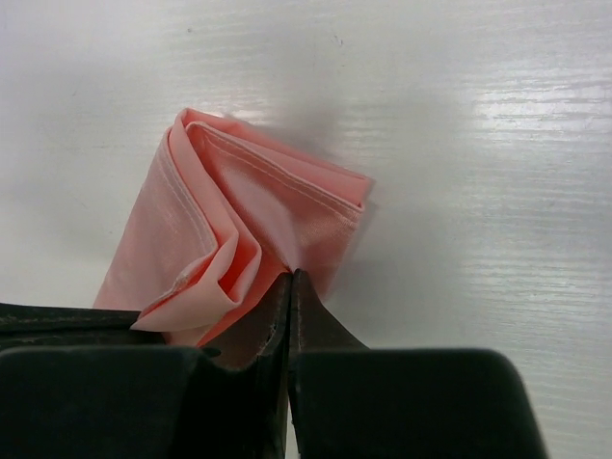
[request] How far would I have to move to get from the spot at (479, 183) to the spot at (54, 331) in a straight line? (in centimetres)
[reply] About 13.9cm
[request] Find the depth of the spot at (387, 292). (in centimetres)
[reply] About 15.3cm
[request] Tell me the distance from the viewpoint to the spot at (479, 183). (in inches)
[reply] About 5.3in
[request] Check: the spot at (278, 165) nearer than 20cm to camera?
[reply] Yes
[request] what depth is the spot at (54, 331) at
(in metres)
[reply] About 0.098m
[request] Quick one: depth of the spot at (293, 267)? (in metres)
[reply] About 0.149m
